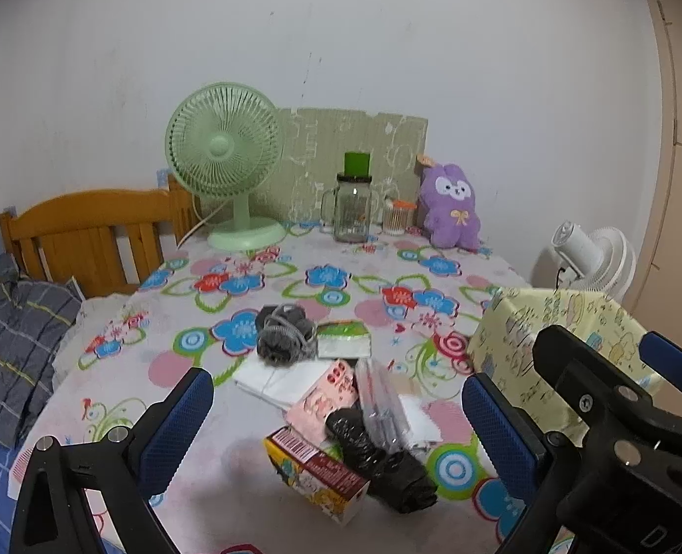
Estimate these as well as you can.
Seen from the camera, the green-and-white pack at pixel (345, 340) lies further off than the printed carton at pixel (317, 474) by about 13 centimetres.
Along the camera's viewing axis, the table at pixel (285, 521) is 16 centimetres out.
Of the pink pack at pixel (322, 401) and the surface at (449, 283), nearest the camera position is the pink pack at pixel (322, 401).
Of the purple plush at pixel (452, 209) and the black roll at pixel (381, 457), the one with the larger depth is the purple plush.
